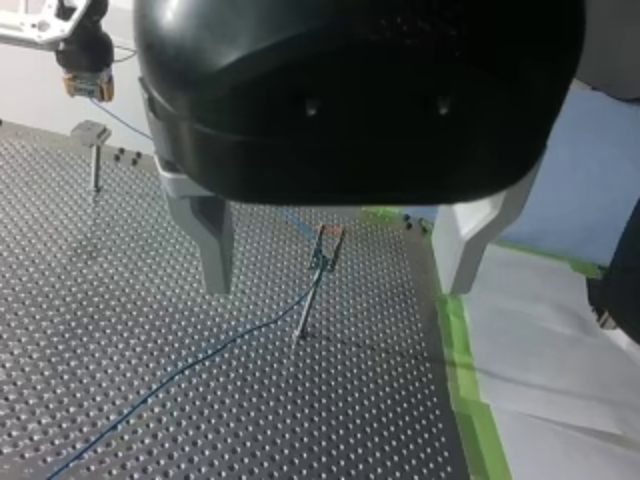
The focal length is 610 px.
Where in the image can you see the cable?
[189,365]

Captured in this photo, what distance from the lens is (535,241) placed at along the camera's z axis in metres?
1.26

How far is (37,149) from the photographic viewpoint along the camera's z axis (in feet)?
3.27

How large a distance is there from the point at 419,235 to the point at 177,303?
49.0 cm

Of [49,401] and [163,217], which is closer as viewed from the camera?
[49,401]

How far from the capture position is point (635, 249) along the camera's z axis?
1040mm

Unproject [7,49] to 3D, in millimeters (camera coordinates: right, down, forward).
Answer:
(-741, -453, 1424)

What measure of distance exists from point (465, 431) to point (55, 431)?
1.471ft

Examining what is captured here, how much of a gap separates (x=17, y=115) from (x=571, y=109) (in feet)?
4.41

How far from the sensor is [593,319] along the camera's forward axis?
41.91 inches

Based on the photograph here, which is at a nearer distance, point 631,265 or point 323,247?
point 323,247

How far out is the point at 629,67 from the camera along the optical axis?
1.45m

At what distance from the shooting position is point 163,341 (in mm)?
703

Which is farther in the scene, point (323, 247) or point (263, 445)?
point (323, 247)

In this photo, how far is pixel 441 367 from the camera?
79.8 centimetres

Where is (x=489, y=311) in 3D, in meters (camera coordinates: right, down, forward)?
(0.260, 0.110, 0.949)

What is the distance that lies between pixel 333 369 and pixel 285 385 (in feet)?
0.24

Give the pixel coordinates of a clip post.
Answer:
(317,287)

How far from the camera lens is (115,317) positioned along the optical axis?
716mm
